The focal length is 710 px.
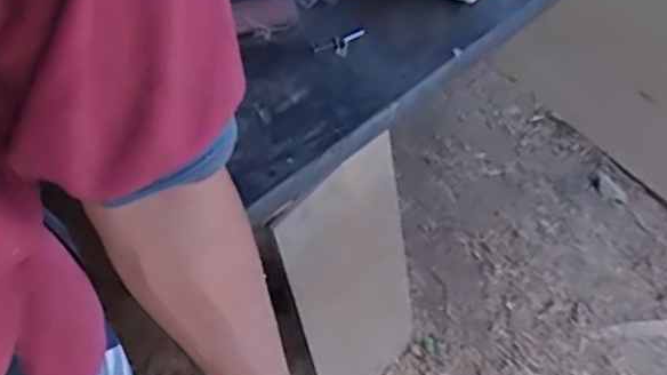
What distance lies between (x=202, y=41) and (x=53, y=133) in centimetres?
8.0

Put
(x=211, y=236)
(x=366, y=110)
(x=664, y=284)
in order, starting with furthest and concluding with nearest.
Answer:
1. (x=664, y=284)
2. (x=366, y=110)
3. (x=211, y=236)

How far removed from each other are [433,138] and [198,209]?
4.914ft

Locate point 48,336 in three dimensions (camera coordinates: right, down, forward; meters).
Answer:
(-0.222, 0.116, 0.528)

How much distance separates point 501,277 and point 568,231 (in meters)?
0.205

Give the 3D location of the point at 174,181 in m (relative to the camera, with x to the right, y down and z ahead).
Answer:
(-0.085, -0.003, 0.372)

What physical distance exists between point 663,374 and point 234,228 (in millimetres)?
1271

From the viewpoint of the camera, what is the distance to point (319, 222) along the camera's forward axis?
3.332ft

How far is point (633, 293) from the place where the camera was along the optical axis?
60.59 inches

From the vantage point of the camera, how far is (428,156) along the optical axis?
70.88 inches

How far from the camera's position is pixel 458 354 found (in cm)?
144.4

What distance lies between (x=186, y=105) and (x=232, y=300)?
130 mm

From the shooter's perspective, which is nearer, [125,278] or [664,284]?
[125,278]

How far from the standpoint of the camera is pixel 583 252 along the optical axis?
1623mm

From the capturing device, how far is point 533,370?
56.11 inches

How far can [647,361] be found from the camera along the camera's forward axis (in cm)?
144.4

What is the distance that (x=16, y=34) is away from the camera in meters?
0.259

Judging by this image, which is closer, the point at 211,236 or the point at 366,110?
the point at 211,236

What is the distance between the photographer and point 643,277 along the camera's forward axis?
155.7 cm

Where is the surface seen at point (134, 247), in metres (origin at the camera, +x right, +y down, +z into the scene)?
(-0.116, 0.035, 0.402)

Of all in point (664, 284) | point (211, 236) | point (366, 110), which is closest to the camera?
point (211, 236)

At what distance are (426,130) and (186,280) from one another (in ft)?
4.893
